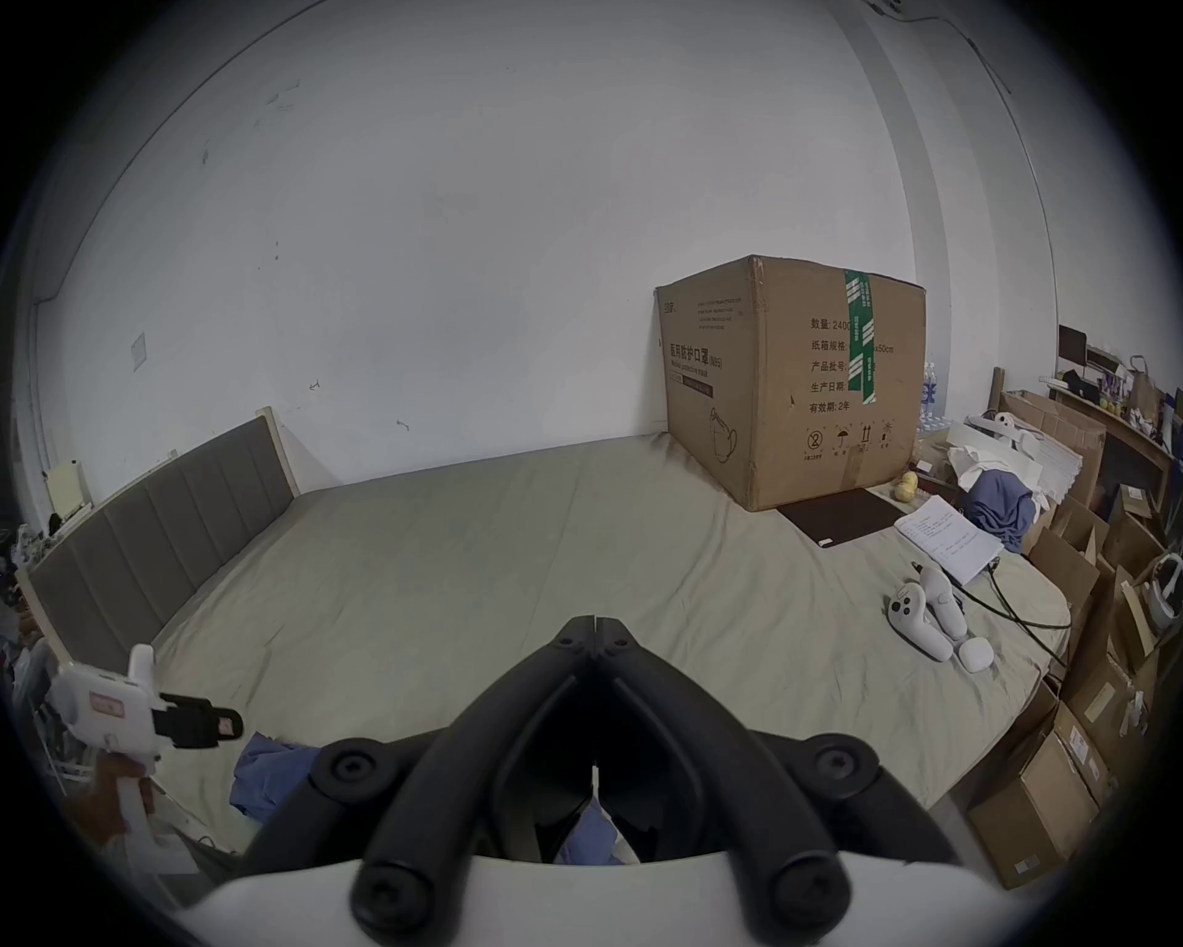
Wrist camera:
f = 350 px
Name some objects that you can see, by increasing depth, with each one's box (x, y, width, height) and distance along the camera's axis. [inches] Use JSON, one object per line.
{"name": "large cardboard box", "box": [657, 256, 268, 254], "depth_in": 22.5}
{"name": "dark brown flat board", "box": [778, 488, 127, 60], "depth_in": 23.4}

